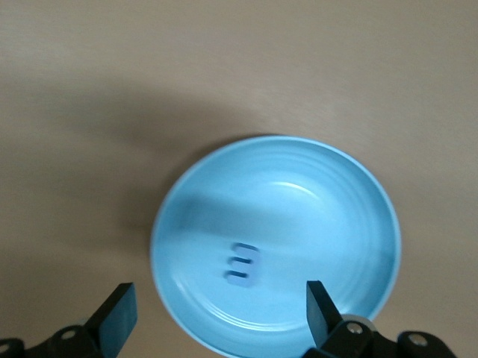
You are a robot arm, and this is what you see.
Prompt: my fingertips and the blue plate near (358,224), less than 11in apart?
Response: yes

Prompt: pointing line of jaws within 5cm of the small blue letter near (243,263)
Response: yes

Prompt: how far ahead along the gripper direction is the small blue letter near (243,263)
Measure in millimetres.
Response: 78mm

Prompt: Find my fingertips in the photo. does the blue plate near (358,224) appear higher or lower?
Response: higher

